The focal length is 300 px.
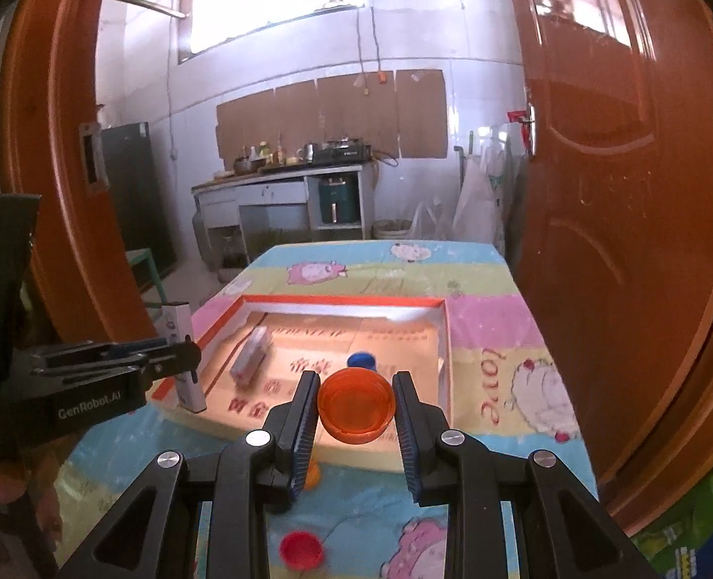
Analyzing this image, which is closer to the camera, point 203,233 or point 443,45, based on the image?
point 443,45

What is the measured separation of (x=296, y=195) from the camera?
1.74 m

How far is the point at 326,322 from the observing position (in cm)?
40.9

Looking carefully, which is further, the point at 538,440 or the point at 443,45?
the point at 443,45

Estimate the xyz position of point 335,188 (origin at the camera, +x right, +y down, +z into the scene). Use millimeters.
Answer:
(-128, -611, 1776)

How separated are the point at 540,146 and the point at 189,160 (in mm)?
2675

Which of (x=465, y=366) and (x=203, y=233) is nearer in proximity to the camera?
(x=465, y=366)

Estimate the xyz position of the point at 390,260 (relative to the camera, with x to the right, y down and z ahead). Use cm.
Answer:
(6.7, -5.7, 59.5)

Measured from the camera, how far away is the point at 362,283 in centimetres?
51.6

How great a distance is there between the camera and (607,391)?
0.45 m

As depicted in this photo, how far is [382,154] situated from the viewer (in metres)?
1.96

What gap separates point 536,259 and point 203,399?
1.02 meters

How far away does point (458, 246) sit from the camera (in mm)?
641

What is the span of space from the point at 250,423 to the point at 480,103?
2.22 metres

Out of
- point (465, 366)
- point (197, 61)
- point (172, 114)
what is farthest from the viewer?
point (172, 114)

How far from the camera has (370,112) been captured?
1.87m

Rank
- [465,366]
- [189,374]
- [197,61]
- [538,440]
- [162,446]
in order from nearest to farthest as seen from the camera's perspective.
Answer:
[189,374]
[538,440]
[162,446]
[465,366]
[197,61]

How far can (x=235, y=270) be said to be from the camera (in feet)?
6.99

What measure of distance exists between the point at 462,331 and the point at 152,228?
9.502 ft

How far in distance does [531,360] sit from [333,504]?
26.5 centimetres

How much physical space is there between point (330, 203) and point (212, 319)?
4.883 ft

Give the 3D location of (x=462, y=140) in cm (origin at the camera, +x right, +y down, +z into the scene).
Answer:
(72.3, -103.2, 183.9)

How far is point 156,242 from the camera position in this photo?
241.3cm
